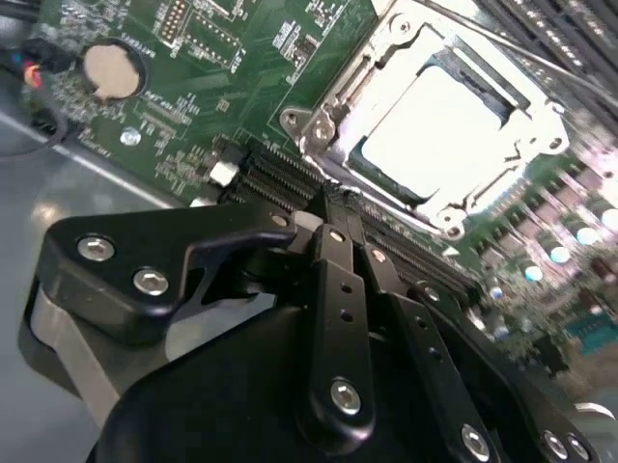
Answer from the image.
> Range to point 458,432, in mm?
64 mm.
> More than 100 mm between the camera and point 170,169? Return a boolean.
True
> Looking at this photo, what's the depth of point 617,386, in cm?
19.5 cm.
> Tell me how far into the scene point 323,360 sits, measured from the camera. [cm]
6.7 cm.
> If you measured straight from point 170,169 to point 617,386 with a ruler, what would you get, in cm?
24.7 cm.
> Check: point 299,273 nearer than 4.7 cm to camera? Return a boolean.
False
